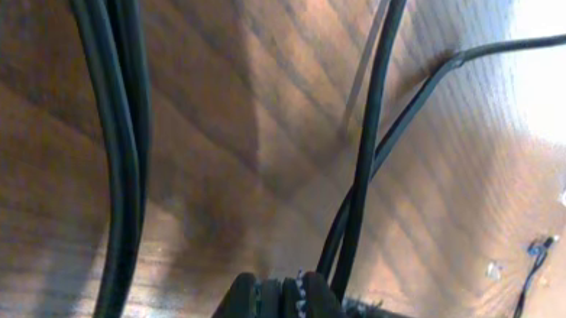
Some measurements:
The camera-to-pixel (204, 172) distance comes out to 11.0 centimetres.
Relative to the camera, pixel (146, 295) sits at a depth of 11.1 centimetres.
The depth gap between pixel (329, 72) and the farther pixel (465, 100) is 9.4 centimetres.
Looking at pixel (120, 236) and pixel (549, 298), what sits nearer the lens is pixel (120, 236).
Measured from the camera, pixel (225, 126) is 10.9 centimetres away.
